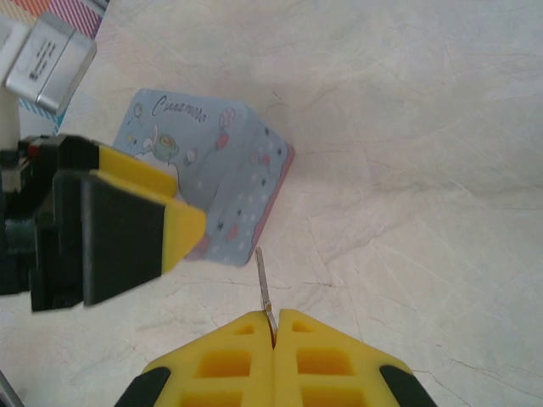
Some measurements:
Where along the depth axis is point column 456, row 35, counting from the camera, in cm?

Roughly 25.1 centimeters

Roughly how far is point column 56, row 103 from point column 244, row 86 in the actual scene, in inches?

Roughly 9.3 inches

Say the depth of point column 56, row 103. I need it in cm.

Roughly 16.4 centimeters

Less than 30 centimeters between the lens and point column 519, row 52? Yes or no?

Yes

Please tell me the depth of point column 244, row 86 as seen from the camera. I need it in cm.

Roughly 37.1 centimeters

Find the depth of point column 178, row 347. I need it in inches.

Roughly 12.6 inches

